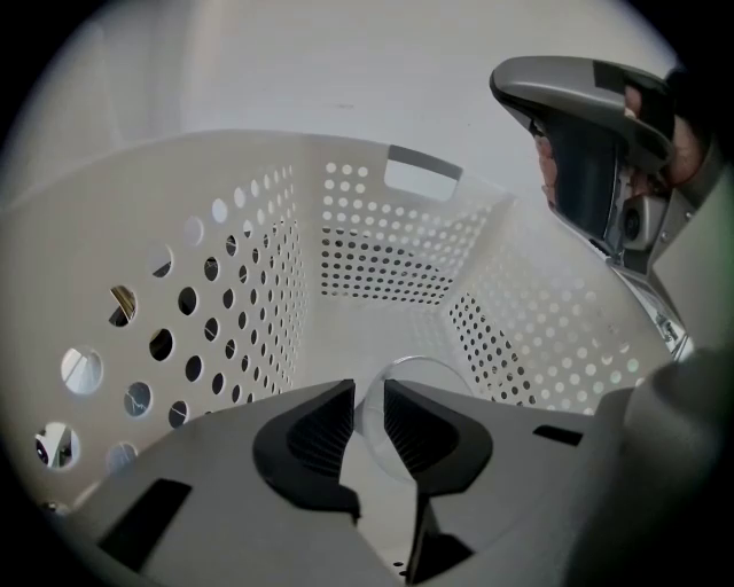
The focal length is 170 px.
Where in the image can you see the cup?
(446, 382)

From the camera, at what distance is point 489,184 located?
0.148 meters

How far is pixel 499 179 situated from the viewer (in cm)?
26.6

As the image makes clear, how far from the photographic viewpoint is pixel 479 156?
0.253 meters

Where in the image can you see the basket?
(377,248)

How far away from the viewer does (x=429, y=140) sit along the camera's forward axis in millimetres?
267

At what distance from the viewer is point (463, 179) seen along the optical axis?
14.9 cm

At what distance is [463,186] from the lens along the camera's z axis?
0.508ft

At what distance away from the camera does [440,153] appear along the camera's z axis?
0.276m

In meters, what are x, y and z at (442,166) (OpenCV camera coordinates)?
(0.075, -0.128, 0.143)

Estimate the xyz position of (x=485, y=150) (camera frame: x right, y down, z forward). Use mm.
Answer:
(233, -283, 242)

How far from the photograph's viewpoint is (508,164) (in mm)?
239
